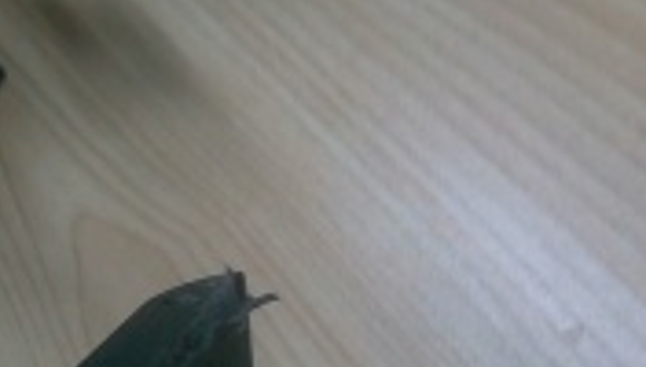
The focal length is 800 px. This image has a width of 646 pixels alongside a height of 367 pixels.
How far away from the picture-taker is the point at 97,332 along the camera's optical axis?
0.17m

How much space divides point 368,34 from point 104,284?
8.3cm

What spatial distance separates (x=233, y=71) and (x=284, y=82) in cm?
1.4

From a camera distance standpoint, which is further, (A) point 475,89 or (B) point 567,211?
(A) point 475,89

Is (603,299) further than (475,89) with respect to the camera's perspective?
No

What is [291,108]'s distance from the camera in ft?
0.62

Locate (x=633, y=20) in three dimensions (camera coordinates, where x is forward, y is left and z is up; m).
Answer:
(0.178, -0.071, 0.038)

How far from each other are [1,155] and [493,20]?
120 millimetres

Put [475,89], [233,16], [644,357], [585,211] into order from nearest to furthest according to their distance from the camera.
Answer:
[644,357], [585,211], [475,89], [233,16]

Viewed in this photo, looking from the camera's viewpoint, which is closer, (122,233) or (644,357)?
(644,357)

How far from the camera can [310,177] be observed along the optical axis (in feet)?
0.58

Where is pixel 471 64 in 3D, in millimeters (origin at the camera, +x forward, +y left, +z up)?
(183, -34, 27)

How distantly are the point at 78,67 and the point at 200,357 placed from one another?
0.490 feet

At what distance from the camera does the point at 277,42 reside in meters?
0.20

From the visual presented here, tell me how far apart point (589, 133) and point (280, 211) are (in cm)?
6.7

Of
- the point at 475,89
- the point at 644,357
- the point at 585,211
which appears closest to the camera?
the point at 644,357

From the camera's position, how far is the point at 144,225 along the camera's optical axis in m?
0.18

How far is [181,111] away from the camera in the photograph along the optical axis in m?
0.20

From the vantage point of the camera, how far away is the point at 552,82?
0.17 m

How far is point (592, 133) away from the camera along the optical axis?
0.538 feet

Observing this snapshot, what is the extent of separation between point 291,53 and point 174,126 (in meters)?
0.03

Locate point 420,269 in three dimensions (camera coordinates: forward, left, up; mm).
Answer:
(157, -19, -17)

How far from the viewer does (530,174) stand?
0.16 m
